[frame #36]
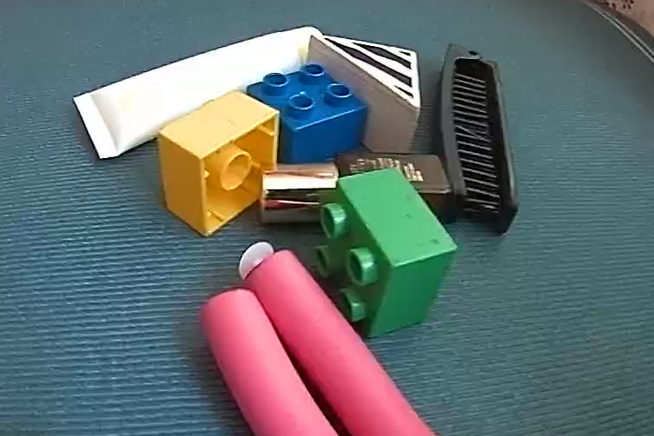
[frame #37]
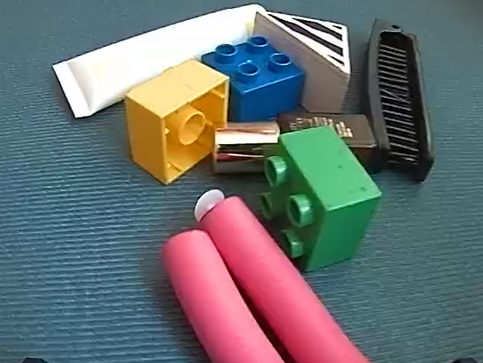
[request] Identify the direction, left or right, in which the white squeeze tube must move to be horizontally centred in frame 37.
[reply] right
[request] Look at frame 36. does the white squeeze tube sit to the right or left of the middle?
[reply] left
